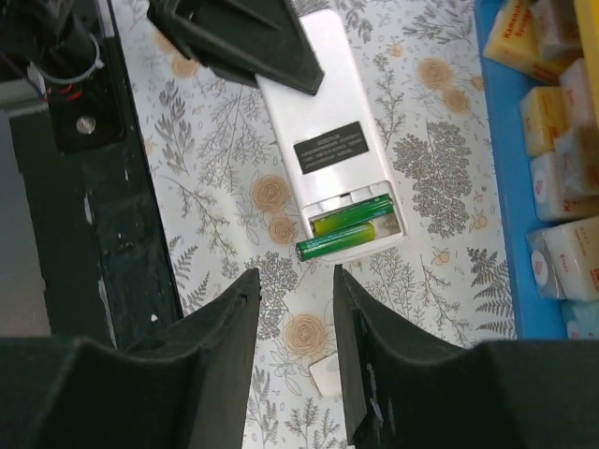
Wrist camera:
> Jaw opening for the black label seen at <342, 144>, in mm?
16 mm
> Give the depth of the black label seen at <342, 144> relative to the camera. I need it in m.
0.192 m
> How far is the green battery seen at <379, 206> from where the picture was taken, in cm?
19.2 cm
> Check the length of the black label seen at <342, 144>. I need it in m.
0.036 m
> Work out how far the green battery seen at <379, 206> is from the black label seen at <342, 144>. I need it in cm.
3.8 cm
